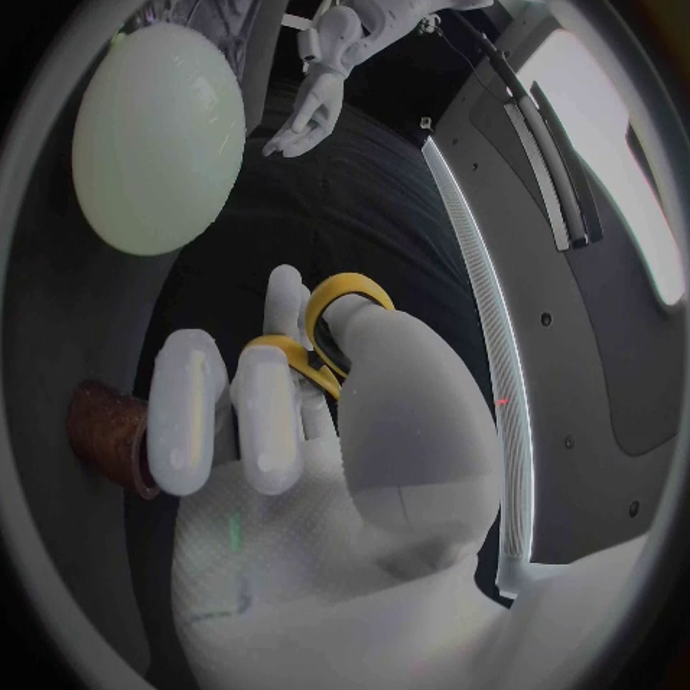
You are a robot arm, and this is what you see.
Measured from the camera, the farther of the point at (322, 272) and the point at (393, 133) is the point at (393, 133).
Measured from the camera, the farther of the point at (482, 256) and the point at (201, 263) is the point at (482, 256).
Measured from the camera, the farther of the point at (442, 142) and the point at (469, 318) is the point at (442, 142).
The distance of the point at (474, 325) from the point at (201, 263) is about 1.67 metres.
